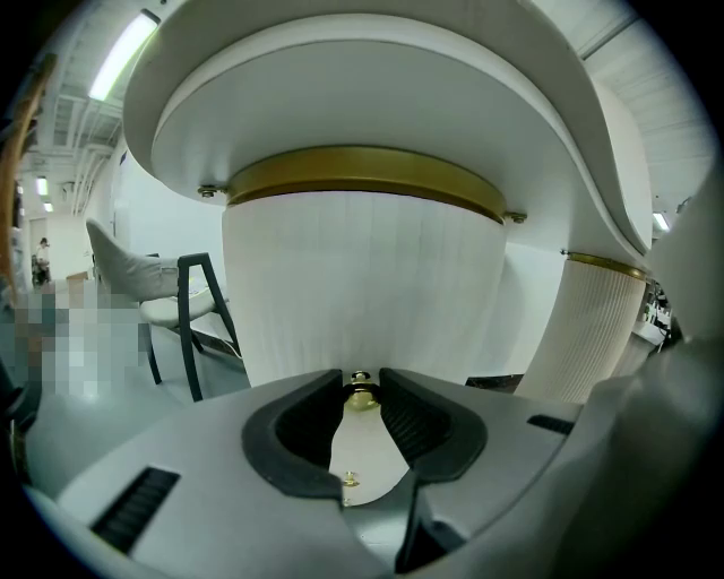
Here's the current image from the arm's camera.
If I'm looking through this camera, how far away is the small brass knob at pixel (x=362, y=392)? -> Its depth is about 0.104 m.
The spot at pixel (x=398, y=235) — depth? -> 0.098 m or so.
Depth of the spot at pixel (x=306, y=208) from the viewer? -> The depth is 0.096 m.
Compute the depth of the spot at pixel (x=293, y=340) in camera coordinates. -> It's 0.115 m away.
I'd like the distance from the camera to the spot at pixel (x=375, y=361). -> 0.111 m from the camera.
the depth at the spot at pixel (x=354, y=242)? -> Close to 0.098 m.
Based on this photo, what's the distance between the small brass knob at pixel (x=362, y=392) and the spot at pixel (x=375, y=361)? -> ~0.023 m
What's the distance to the spot at pixel (x=333, y=253) from the camera position? -> 0.099 m or so.
